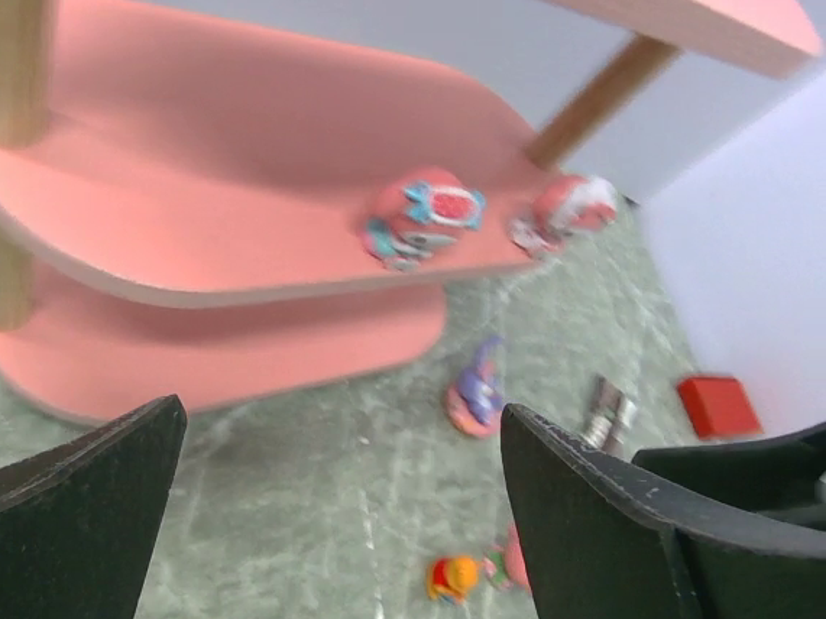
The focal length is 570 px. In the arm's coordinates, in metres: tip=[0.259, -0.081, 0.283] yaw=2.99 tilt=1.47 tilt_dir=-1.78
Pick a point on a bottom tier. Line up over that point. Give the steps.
Bottom tier: pixel (94, 355)
Spot straight below the gripper: (136, 578)
Offset right in the image ≈ -0.060 m
Offset up in the image ≈ 0.128 m
Image right, in the arm's axes = (cos(yaw), sin(yaw)) = (cos(2.99), sin(2.99)) = (-0.989, 0.151)
Image up, in the arm's axes = (-sin(yaw), cos(yaw)) = (-0.151, -0.989)
Move = offset right × image right + offset up × image up = -0.060 × (-0.989, 0.151) + 0.128 × (-0.151, -0.989) = (0.040, -0.136) m
New position = tip + move = (0.259, -0.081) + (0.040, -0.136) = (0.299, -0.217) m
Distance to move = √(0.040² + (-0.136)²) = 0.142 m
Lined up already (within 0.02 m)? 0.142 ≥ 0.02, so no
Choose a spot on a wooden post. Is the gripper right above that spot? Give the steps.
Wooden post: pixel (644, 58)
Spot straight below the gripper: (136, 578)
Offset right in the image ≈ 0.187 m
Offset up in the image ≈ 0.274 m
Image right, in the arm's axes = (cos(yaw), sin(yaw)) = (cos(2.99), sin(2.99)) = (-0.989, 0.151)
Image up, in the arm's axes = (-sin(yaw), cos(yaw)) = (-0.151, -0.989)
Move = offset right × image right + offset up × image up = 0.187 × (-0.989, 0.151) + 0.274 × (-0.151, -0.989) = (-0.226, -0.243) m
New position = tip + move = (0.259, -0.081) + (-0.226, -0.243) = (0.033, -0.324) m
Distance to move = √((-0.226)² + (-0.243)²) = 0.332 m
Lined up (within 0.02 m)? 0.332 ≥ 0.02, so no
